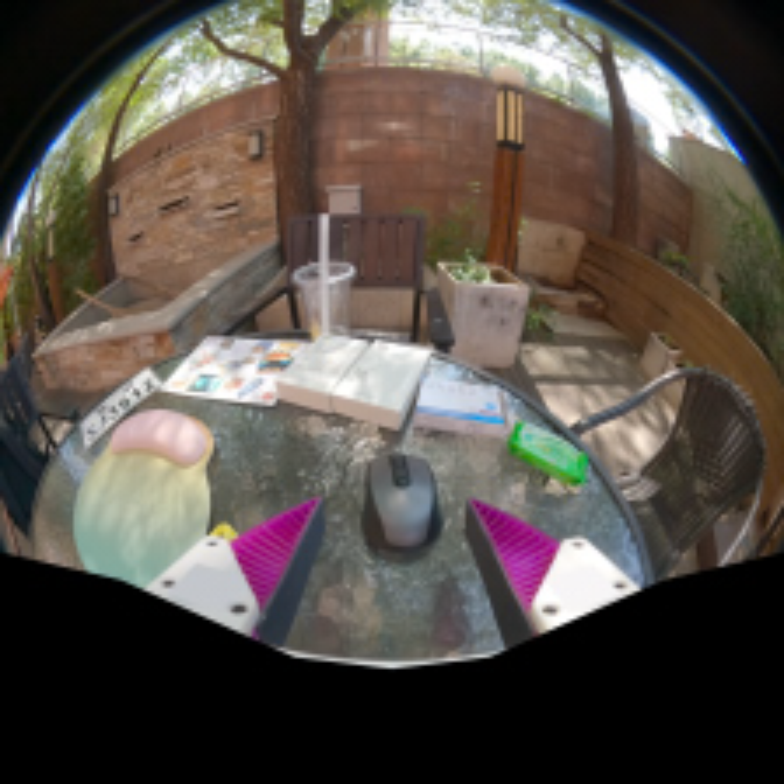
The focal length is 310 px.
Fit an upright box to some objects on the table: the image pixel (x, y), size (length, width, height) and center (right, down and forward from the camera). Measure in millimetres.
black computer mouse: [400, 519], [80, 60, 33], [8, 90, 233] mm
green packet: [526, 442], [93, 41, 17], [160, 67, 279] mm
blue and white booklet: [442, 404], [102, 71, 17], [80, 17, 338] mm

